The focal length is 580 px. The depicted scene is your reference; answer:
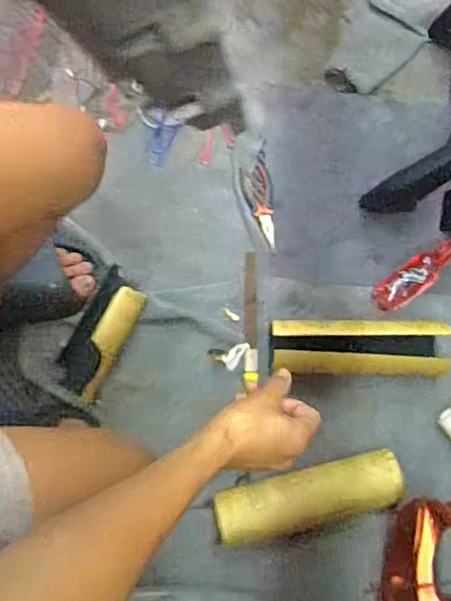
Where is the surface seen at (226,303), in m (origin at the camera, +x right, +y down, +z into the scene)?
(0.003, 0.004, 0.958)

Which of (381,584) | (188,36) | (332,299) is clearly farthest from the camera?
(332,299)

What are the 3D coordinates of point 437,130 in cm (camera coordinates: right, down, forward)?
(39.1, -31.5, 103.1)

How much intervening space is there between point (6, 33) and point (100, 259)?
17.75 inches

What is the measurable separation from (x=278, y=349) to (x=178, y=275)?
209 millimetres

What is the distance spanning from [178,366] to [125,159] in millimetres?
361

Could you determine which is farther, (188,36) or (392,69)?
(392,69)

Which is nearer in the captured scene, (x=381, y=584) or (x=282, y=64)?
(x=381, y=584)

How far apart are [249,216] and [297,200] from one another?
97 millimetres

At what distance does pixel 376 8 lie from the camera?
1.007 m

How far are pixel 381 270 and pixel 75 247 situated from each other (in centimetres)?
51.4

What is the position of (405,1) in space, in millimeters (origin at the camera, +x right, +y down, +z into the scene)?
(321, -535, 988)

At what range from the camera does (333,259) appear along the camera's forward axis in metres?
0.986

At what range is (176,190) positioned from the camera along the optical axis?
973mm

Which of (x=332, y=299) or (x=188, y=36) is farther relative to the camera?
(x=332, y=299)

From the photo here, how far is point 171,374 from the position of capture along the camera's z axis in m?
0.936

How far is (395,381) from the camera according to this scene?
95.2 cm

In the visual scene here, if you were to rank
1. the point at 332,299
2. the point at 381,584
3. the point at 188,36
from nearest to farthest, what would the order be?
1. the point at 188,36
2. the point at 381,584
3. the point at 332,299

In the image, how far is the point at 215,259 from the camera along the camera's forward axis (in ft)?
3.161

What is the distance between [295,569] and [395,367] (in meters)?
0.346

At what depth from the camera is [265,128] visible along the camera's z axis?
998 millimetres

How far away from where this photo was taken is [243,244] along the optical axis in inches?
38.15

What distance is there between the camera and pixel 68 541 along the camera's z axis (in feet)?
1.270
